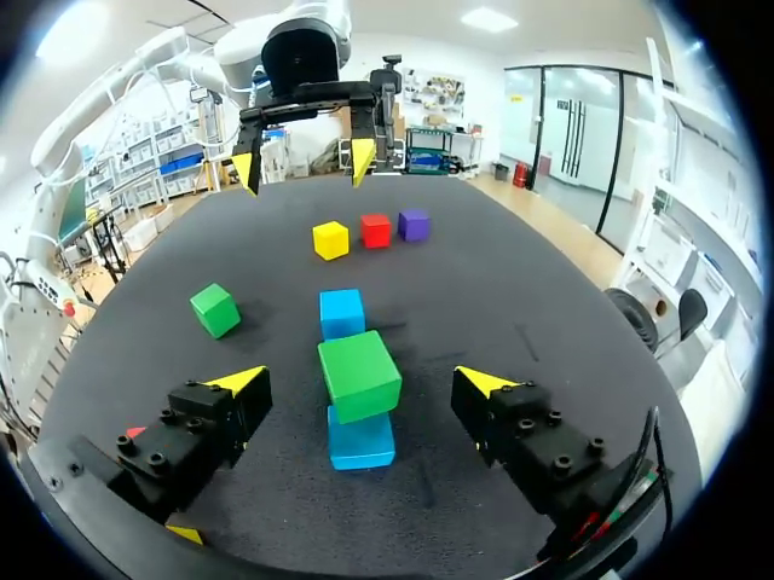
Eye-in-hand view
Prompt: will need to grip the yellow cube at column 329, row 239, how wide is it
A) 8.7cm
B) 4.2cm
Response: B)

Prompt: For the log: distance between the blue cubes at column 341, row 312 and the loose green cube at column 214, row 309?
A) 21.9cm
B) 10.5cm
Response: B)

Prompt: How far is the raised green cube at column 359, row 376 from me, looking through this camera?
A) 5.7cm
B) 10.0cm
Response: B)

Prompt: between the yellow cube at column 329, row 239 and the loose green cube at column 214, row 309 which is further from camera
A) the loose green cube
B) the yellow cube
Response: B)

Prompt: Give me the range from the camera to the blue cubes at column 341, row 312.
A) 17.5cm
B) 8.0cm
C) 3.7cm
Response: A)

